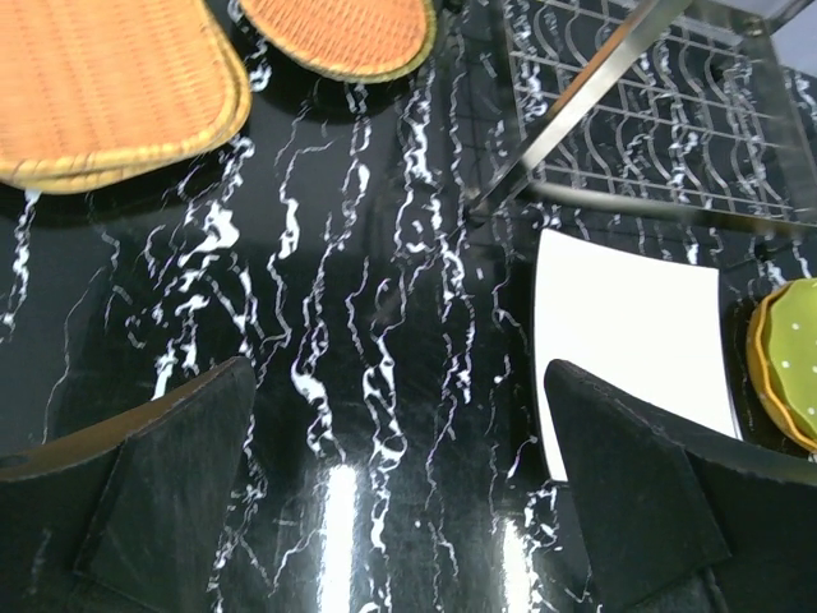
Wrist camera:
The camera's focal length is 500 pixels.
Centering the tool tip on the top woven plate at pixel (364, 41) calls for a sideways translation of 0.043 metres left.
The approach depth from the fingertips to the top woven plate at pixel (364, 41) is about 0.398 metres.
